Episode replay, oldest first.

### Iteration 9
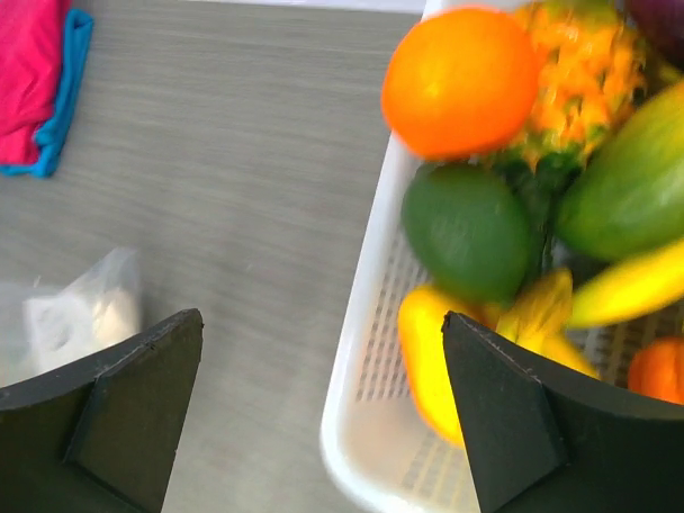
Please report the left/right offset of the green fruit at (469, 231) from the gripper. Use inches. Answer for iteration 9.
2.9 inches to the right.
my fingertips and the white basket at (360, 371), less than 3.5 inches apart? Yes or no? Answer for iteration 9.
No.

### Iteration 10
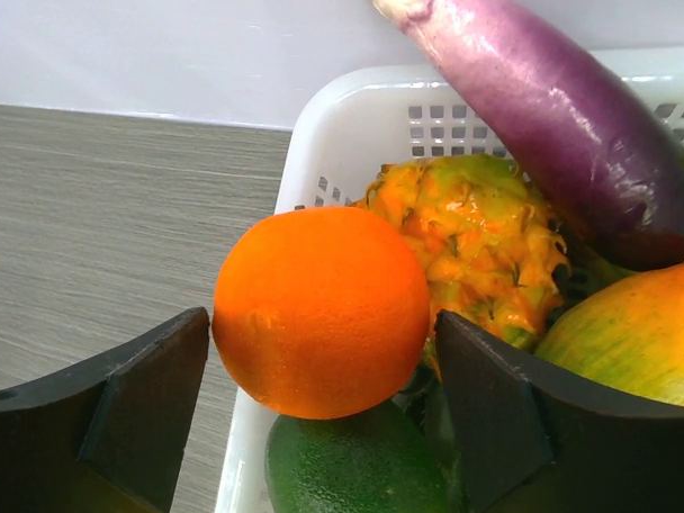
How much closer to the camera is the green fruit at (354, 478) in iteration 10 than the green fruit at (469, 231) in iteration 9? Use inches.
2.9 inches.
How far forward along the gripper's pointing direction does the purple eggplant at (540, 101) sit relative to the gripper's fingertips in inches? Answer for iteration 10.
2.4 inches.
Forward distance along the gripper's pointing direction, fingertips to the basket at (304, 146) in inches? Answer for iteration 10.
3.7 inches.
